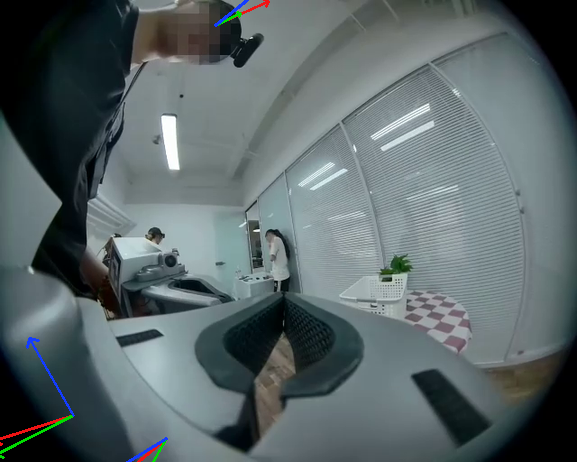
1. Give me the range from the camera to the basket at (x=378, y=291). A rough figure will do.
~0.7 m.
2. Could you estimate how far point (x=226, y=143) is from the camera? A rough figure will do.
~2.4 m.
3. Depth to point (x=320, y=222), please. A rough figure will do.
~1.5 m.
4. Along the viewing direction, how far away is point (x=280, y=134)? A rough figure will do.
~2.0 m.
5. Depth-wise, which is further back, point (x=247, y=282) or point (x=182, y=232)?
Point (x=182, y=232).
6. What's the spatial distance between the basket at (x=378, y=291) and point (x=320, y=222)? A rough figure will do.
~0.9 m.
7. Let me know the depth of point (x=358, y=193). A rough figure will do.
~1.1 m.
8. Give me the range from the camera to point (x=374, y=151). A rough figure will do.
~0.9 m.
